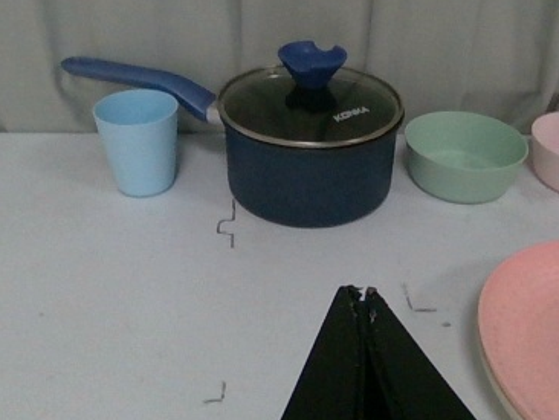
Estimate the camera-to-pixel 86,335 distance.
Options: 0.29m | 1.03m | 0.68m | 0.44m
0.44m
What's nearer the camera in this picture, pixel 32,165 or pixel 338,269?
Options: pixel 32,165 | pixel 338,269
pixel 338,269
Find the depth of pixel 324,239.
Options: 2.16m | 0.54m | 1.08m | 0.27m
0.54m
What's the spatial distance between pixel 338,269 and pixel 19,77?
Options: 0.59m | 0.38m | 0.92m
0.38m
